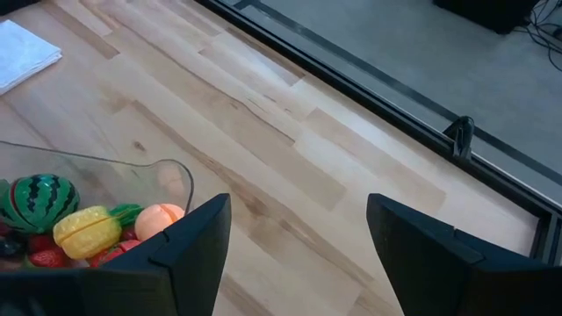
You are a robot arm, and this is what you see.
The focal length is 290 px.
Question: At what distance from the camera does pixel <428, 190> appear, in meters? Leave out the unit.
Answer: 0.393

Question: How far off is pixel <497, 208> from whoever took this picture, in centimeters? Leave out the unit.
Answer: 39.0

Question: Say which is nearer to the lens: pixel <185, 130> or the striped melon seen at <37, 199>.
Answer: striped melon seen at <37, 199>

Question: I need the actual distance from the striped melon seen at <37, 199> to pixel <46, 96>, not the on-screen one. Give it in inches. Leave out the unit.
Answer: 8.3

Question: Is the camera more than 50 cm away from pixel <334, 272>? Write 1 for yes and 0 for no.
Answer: 0

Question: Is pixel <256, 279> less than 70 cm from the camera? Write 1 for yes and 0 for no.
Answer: 1

